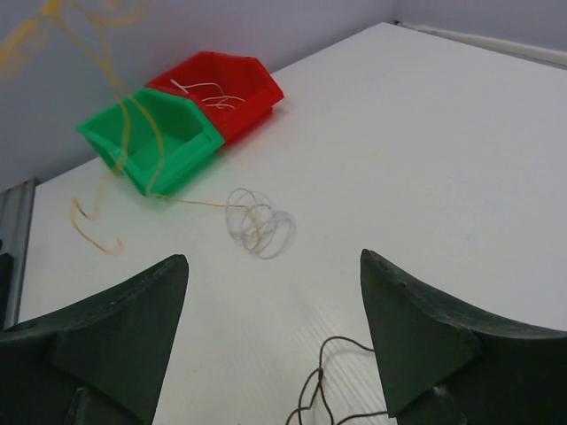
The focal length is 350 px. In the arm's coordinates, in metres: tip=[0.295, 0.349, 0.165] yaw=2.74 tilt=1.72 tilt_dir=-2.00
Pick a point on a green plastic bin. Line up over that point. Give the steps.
Green plastic bin: pixel (193, 133)
Going straight down, the gripper lands at: (325, 395)
Error right in the picture ≈ -0.150 m
Error up in the picture ≈ 0.349 m
Picture right, in the arm's axes = (cos(yaw), sin(yaw)) = (cos(2.74), sin(2.74)) = (-0.920, 0.391)
Picture up, in the arm's axes = (-sin(yaw), cos(yaw)) = (-0.391, -0.920)
Move = error right * picture right + error up * picture up = -0.150 * (-0.920, 0.391) + 0.349 * (-0.391, -0.920) = (0.002, -0.380) m
Target = tip + move = (0.295, 0.349) + (0.002, -0.380) = (0.297, -0.031) m
Distance to move = sqrt(0.002^2 + (-0.380)^2) = 0.380 m
Lined up before the move (within 0.02 m)? 0.380 >= 0.02, so no
